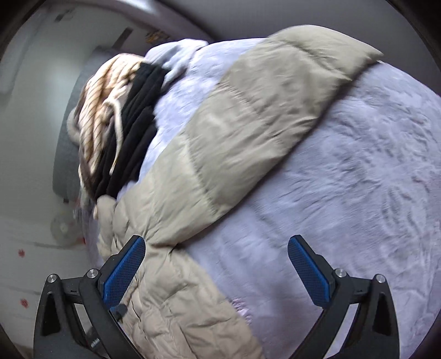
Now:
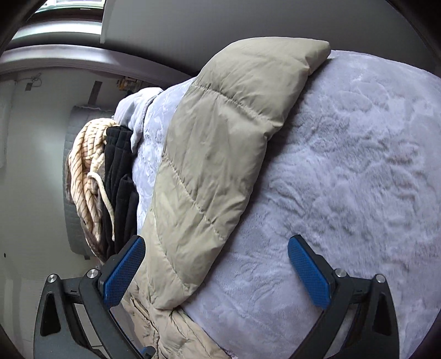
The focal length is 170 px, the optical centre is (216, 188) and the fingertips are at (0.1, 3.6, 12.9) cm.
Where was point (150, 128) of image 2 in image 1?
[202, 64]
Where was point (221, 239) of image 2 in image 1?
[281, 150]
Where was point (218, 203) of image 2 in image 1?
[287, 119]
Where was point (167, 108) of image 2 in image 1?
[230, 50]
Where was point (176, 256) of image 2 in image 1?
[220, 167]
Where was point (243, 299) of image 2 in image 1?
[284, 223]
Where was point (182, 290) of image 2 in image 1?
[205, 215]
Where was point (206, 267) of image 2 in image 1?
[254, 181]
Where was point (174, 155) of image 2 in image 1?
[240, 81]
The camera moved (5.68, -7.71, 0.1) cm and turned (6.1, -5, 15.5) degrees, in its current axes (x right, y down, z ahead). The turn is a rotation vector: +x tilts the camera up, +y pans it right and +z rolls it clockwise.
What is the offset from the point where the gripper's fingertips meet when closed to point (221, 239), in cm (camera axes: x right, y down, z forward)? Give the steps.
Same point in image 1: (281, 150)
Lens distortion: small
With the camera's turn undone = (281, 150) rotated by (-6.1, 5, -15.5) degrees = (286, 149)
Disparity in y = 149 - 239 = -90 px
Pixels from centre = 149 - 188 = -39 px
Depth = (focal length · move down - pixels from centre · move ahead) / disparity = (170 · (-7.71) - (-39) · 0.1) / (-90) = (-1310.7 - (-3.9)) / (-90) = -1306.8 / (-90) = 14.5 cm
Right of the camera = (x - centre x) · depth / focal length = (221 - 216) · 14.5 / 170 = 0.4 cm
Down from the camera = (y - centre y) · depth / focal length = (239 - 188) · 14.5 / 170 = 4.3 cm
Offset = (right, down, depth) - fingertips = (0.4, 4.3, 14.5) - (0.1, 3.6, 12.9) = (0.3, 0.7, 1.6) cm
Would the fingertips close on that exact spot? maybe
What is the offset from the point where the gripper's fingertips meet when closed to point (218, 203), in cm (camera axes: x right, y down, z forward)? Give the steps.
Same point in image 1: (287, 119)
Lens distortion: too large to triangulate
Depth ≈ 13.8 cm
Right of the camera = (x - centre x) · depth / focal length = (218 - 216) · 13.8 / 170 = 0.2 cm
Down from the camera = (y - centre y) · depth / focal length = (203 - 188) · 13.8 / 170 = 1.2 cm
Offset = (right, down, depth) - fingertips = (0.2, 1.2, 13.8) - (0.1, 3.6, 12.9) = (0.1, -2.4, 0.9) cm
Would the fingertips close on that exact spot? no
